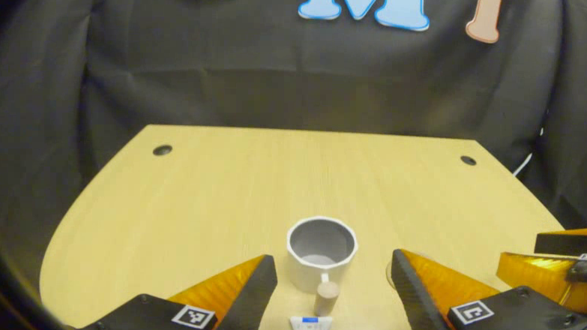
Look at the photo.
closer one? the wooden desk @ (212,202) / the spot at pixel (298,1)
the wooden desk @ (212,202)
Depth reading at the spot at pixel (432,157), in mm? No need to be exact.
618 mm
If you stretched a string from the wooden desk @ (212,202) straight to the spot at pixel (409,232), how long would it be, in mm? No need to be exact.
374 mm
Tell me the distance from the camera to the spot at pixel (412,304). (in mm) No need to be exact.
85 mm
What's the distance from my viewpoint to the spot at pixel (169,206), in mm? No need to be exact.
427 mm
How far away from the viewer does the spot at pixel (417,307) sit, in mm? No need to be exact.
79 mm
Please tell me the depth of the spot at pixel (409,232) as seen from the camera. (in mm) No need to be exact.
383 mm
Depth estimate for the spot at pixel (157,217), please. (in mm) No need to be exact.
400 mm
